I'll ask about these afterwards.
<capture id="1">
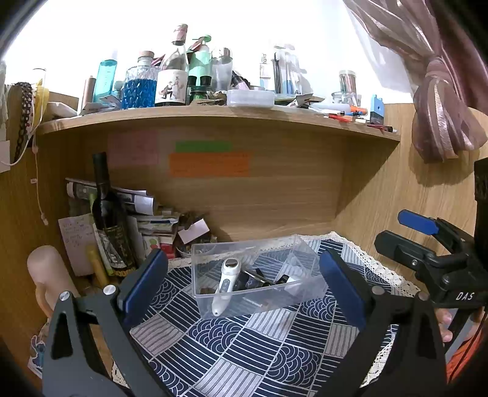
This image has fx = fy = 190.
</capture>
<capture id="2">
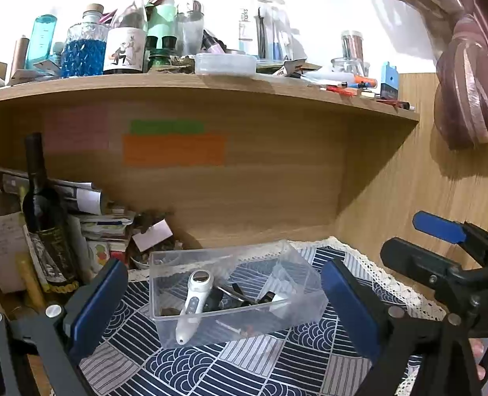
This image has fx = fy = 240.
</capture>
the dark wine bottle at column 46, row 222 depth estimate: 0.25 m
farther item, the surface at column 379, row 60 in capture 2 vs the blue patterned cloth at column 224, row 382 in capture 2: the surface at column 379, row 60 in capture 2
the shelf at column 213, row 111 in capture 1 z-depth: 0.23 m
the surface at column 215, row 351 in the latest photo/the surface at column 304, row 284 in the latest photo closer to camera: the surface at column 215, row 351 in the latest photo
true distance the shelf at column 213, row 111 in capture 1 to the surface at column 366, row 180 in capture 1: 0.45 m
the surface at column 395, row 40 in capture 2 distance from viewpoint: 0.39 m
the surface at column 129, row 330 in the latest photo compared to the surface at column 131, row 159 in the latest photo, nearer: the surface at column 129, row 330 in the latest photo
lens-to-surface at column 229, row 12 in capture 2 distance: 0.37 m
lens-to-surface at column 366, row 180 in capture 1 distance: 0.45 m
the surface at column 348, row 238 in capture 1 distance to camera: 0.53 m
